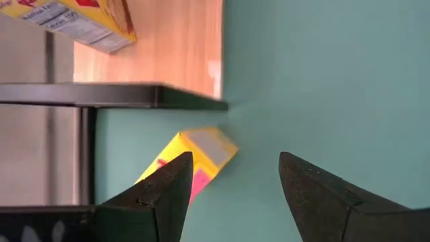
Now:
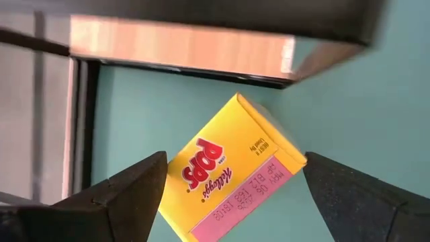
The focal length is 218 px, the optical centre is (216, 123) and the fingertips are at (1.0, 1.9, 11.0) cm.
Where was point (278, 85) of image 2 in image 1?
[225, 108]
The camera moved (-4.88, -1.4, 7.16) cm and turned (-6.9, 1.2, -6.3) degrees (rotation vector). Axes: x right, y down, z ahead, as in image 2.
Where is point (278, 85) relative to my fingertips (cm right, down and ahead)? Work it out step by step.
Match in image 1: (225, 108)
Lens distortion: small
With the camera's turn undone = (225, 108) rotated by (6.9, -1.2, 6.3) degrees = (224, 82)
Disparity in x = 224 - 278 = -54 px
Pixels from centre = 224 - 216 = 8 px
Depth = (focal length * move right - pixels from centre * move ahead) / disparity = (218 * (-4.88) - 8 * 7.16) / (-54) = (-1063.84 - 57.28) / (-54) = -1121.12 / (-54) = 20.8 cm
Right of the camera = (x - centre x) * depth / focal length = (278 - 216) * 20.8 / 218 = 5.9 cm
Down from the camera = (y - centre y) * depth / focal length = (85 - 123) * 20.8 / 218 = -3.6 cm
Offset = (right, down, depth) - fingertips = (5.9, -3.6, 20.8) - (1.0, 1.9, 11.0) = (4.9, -5.5, 9.8) cm
Between the fingers? no
